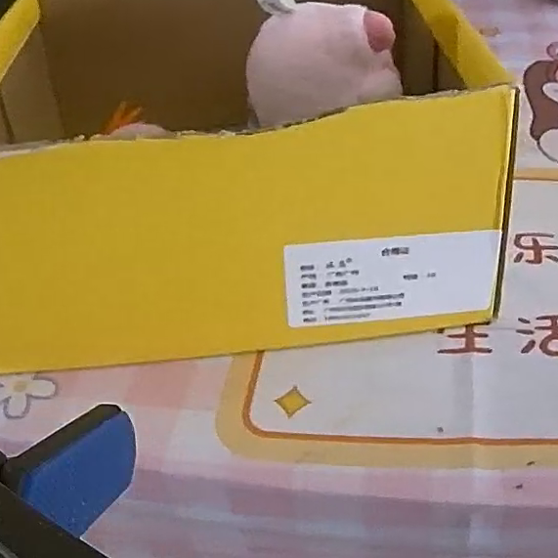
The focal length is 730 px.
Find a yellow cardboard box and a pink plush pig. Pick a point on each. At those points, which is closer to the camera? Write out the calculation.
Yellow cardboard box: pixel (214, 235), depth: about 27.5 cm
Pink plush pig: pixel (323, 68), depth: about 31.5 cm
Compare the depths: 27.5 < 31.5
Closer: yellow cardboard box
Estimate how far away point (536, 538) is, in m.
0.261
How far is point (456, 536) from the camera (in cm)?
26.5
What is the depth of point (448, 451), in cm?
27.5
